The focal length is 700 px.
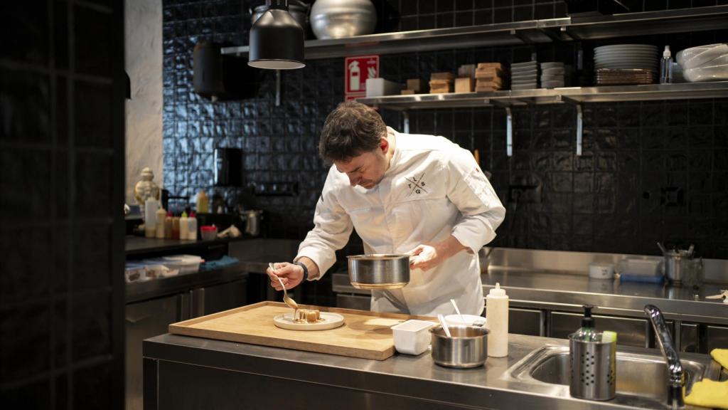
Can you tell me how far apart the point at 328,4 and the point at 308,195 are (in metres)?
1.36

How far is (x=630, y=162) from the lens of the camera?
13.4 feet

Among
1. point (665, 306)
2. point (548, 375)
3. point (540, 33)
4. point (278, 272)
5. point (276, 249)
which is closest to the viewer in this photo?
point (548, 375)

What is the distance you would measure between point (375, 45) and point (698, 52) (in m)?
1.95

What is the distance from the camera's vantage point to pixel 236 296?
15.5ft

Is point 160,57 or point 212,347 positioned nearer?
point 212,347

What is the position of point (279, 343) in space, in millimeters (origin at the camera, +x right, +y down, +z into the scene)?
(-266, 433, 2184)

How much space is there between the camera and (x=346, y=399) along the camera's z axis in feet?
6.48

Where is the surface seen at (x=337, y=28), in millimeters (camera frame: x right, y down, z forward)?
(-171, -1136, 4484)

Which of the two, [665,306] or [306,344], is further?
[665,306]

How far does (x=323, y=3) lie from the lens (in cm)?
450

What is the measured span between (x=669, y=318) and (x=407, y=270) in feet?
5.59

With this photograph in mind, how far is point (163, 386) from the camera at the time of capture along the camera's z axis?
230 centimetres

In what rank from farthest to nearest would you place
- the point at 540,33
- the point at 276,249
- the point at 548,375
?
the point at 276,249
the point at 540,33
the point at 548,375

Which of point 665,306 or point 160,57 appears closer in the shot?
point 665,306

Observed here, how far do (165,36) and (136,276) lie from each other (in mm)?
2424

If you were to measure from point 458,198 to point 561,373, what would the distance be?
2.74ft

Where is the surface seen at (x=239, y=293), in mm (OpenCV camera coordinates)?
(-846, 603, 4754)

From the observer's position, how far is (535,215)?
433 cm

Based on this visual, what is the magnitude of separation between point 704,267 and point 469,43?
6.20 ft

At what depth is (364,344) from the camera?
2.12 metres

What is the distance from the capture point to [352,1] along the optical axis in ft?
14.6

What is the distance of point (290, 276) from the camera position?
261 cm
